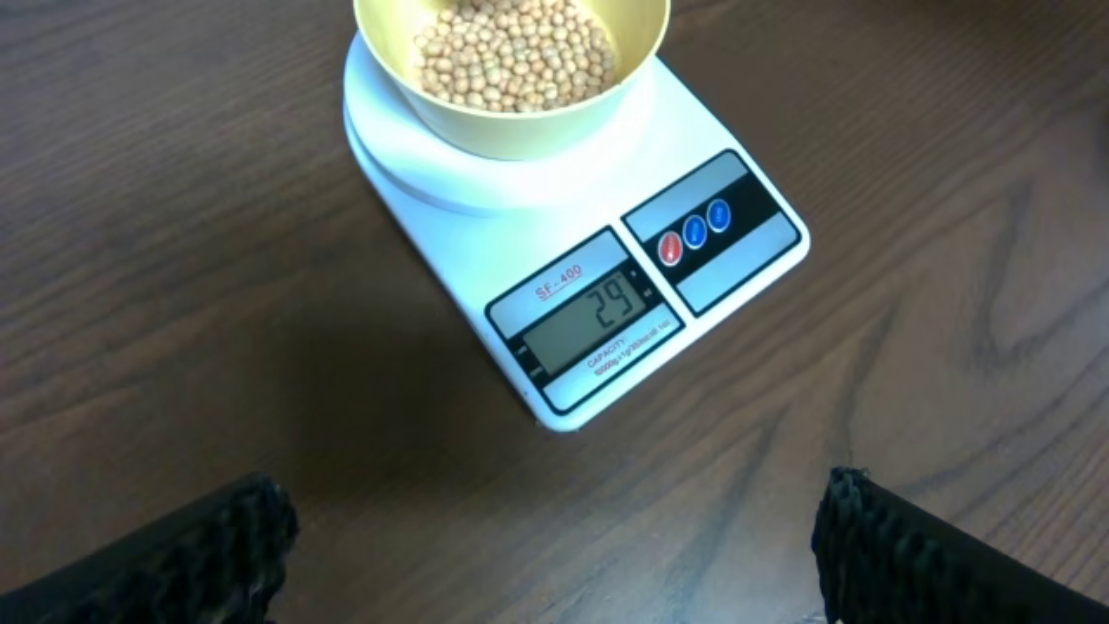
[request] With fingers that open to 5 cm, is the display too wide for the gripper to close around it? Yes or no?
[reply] No
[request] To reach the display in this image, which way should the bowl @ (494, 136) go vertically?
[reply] Down
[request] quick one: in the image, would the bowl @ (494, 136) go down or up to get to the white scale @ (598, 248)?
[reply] Down
